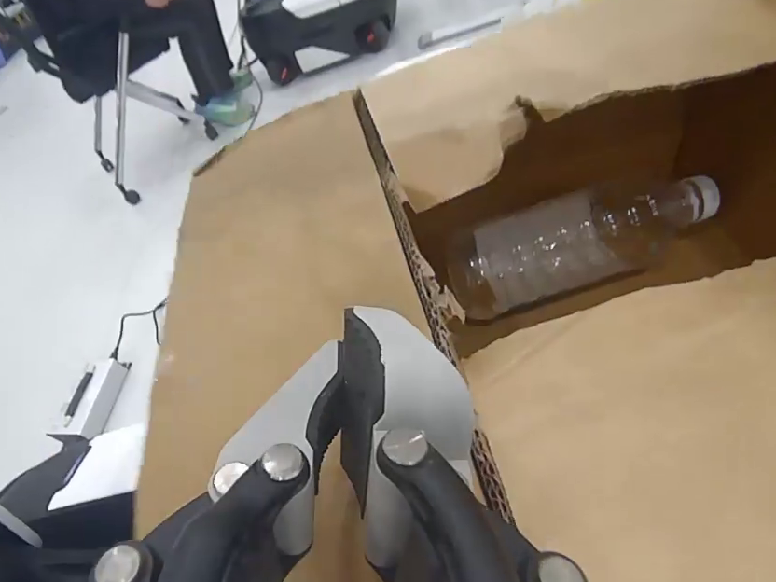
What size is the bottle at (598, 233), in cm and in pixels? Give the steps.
Actual span ≈ 18.7 cm
Edge pixels: (449, 282), (718, 194)
Apparent span = √((718 - 449)² + (282 - 194)²) = 283 px
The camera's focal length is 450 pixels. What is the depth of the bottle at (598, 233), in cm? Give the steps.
Depth = focal length × actual span / apparent span = 450 × 18.7 / 283 = 29.7 cm
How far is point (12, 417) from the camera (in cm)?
151.0
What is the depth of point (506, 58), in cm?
23.3
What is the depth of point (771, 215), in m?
0.265
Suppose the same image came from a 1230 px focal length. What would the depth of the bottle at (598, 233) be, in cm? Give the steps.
Depth = focal length × actual span / apparent span = 1230 × 18.7 / 283 = 81.3 cm
